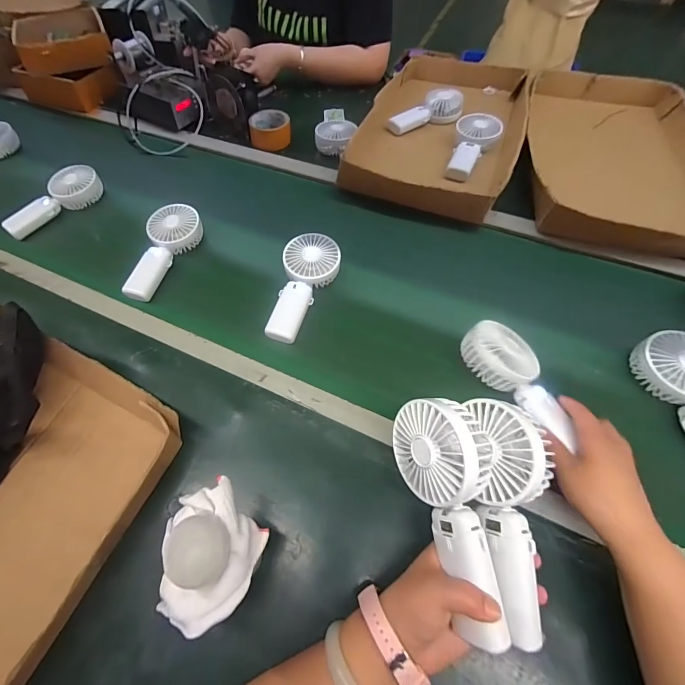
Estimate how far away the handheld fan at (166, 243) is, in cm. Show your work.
Opposite edges: (194, 208), (121, 291)
True span ≈ 18.5 cm
Apparent span = √((194 - 121)² + (291 - 208)²) = 111 px
Focal length ≈ 370 px
Depth = focal length · true span / apparent span = 370 · 18.5 / 111 = 61.7 cm
